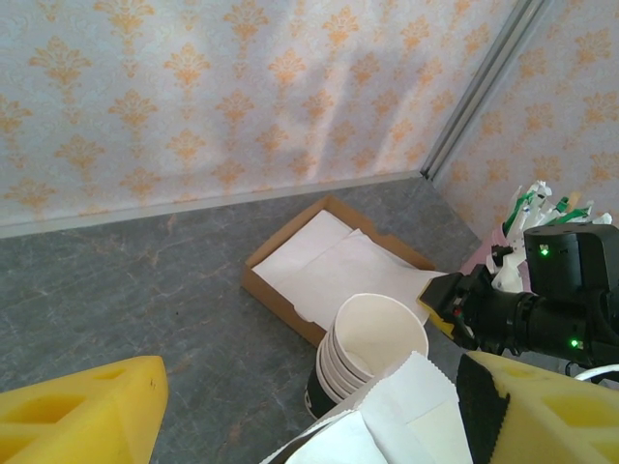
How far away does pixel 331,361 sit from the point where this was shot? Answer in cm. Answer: 34.9
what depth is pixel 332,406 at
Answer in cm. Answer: 38.4
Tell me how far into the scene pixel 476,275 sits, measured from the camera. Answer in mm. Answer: 416
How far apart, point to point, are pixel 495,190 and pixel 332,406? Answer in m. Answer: 0.598
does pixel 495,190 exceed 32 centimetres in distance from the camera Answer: Yes.
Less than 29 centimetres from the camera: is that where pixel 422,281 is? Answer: No.
